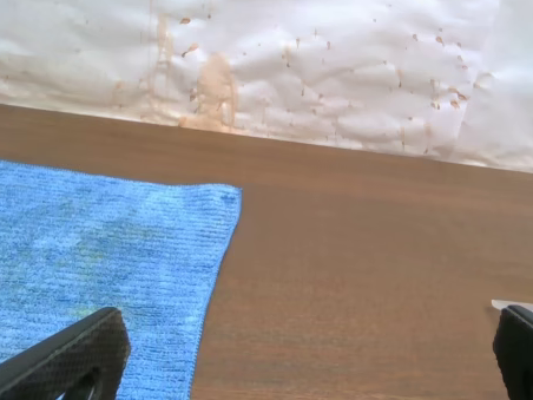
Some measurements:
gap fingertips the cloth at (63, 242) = 33.1 centimeters
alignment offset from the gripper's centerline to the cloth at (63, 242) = 23.2 centimeters left, 12.3 centimeters down
